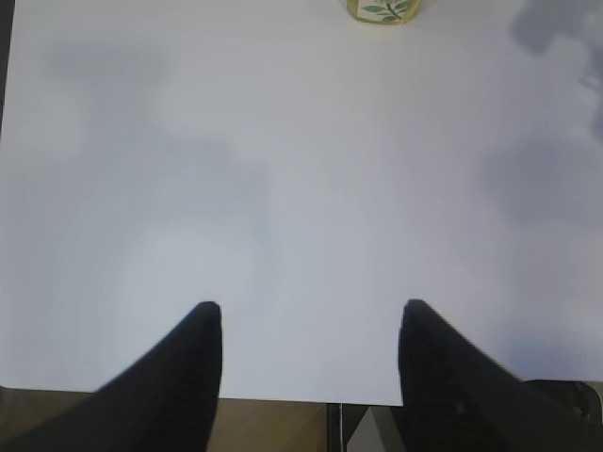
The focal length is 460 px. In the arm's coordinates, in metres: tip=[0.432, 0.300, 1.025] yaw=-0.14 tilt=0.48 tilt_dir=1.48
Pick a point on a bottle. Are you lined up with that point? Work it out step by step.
Bottle: at (390, 16)
Where the gripper would land: (312, 284)
Gap right in the image ≈ 0.062 m
Gap up in the image ≈ 0.219 m
Image right, in the arm's axes = (cos(yaw), sin(yaw)) = (cos(-0.14), sin(-0.14)) = (0.990, -0.140)
Image up, in the arm's axes = (-sin(yaw), cos(yaw)) = (0.140, 0.990)
Move = gap right × image right + gap up × image up = 0.062 × (0.990, -0.140) + 0.219 × (0.140, 0.990) = (0.092, 0.208) m
Target = tip + move = (0.432, 0.300) + (0.092, 0.208) = (0.524, 0.508) m
Distance to move = √(0.092² + 0.208²) = 0.227 m
Lined up (within 0.02 m)? 0.227 ≥ 0.02, so no
